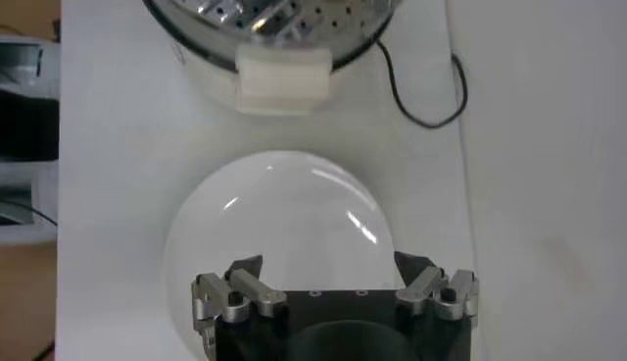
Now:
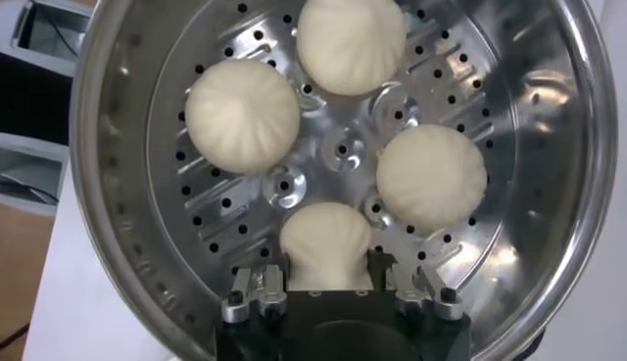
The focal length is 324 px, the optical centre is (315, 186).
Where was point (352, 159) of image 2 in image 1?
out of view
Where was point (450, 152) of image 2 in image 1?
out of view
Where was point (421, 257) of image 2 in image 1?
[348, 13]
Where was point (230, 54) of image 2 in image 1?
out of view
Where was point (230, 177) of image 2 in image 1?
out of view
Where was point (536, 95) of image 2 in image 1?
out of view
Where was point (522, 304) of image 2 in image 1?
out of view
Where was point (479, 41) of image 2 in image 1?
out of view
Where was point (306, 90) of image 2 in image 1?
out of view
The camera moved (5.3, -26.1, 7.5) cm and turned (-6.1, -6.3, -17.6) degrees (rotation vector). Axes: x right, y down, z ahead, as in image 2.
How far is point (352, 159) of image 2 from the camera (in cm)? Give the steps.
Same point in image 1: out of view, so can't triangulate
Depth: about 24.4 cm
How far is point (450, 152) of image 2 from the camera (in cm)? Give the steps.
Same point in image 1: out of view, so can't triangulate
Depth: about 21.1 cm
